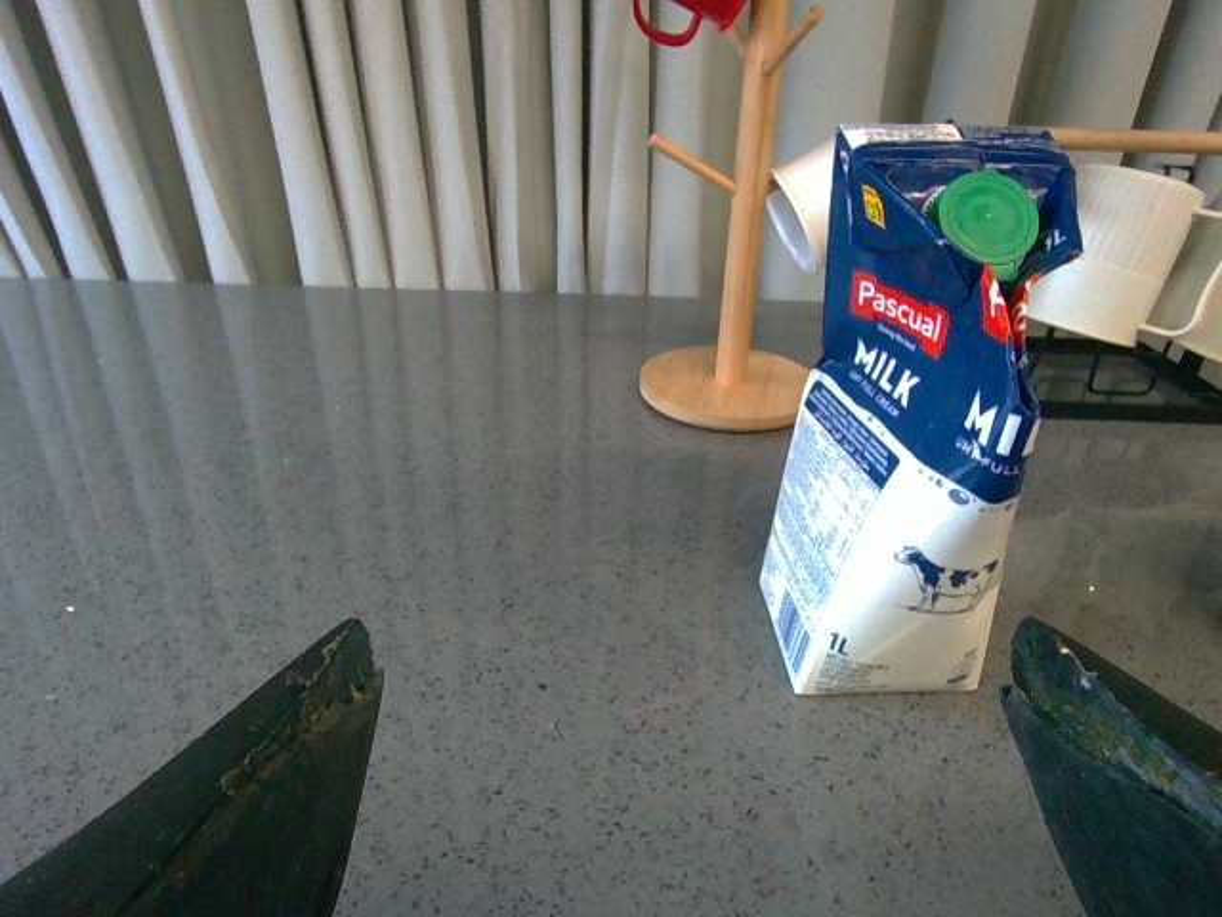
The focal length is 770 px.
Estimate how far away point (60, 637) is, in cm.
31.2
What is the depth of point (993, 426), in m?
0.217
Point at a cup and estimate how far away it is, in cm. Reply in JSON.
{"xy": [1135, 214], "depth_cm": 44.8}
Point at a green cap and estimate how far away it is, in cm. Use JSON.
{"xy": [986, 214], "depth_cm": 22.3}
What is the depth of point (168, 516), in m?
0.393
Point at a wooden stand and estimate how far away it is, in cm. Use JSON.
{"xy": [728, 386], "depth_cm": 53.2}
